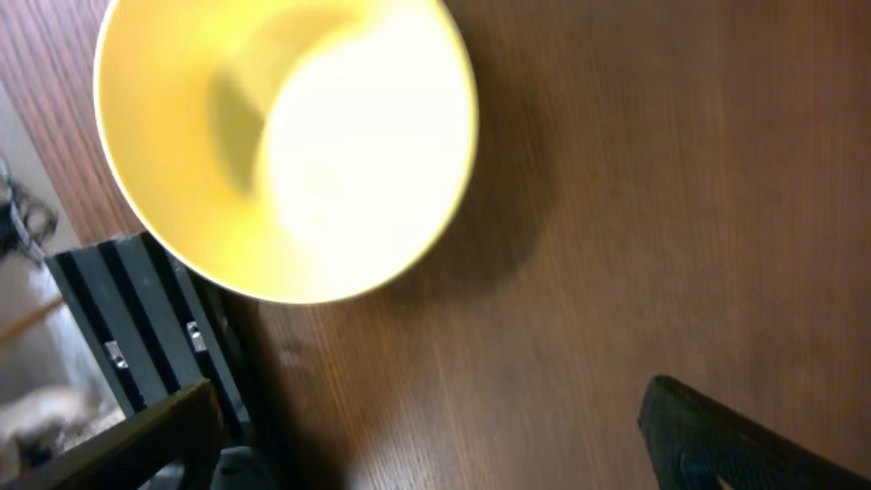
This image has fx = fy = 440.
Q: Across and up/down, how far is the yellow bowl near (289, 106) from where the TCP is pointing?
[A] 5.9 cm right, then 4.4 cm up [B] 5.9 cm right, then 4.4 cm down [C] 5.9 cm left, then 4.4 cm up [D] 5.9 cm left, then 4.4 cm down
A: C
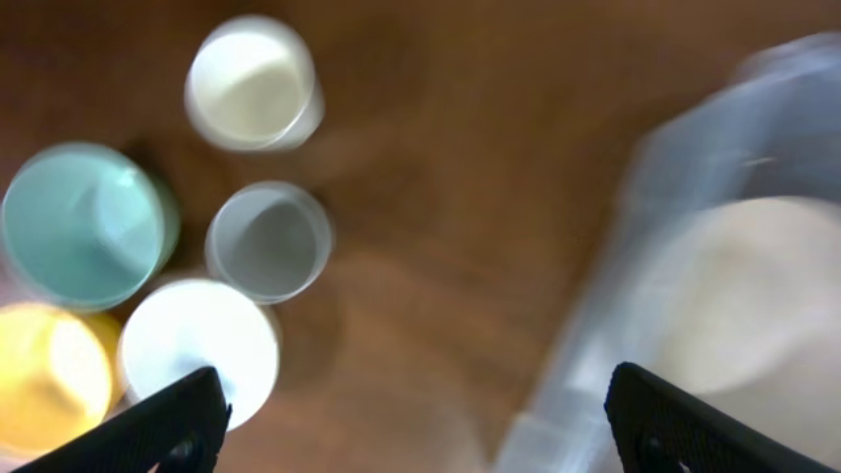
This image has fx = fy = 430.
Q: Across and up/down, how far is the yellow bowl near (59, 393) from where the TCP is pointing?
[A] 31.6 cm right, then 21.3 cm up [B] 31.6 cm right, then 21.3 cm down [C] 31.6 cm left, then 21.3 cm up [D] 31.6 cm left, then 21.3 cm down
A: D
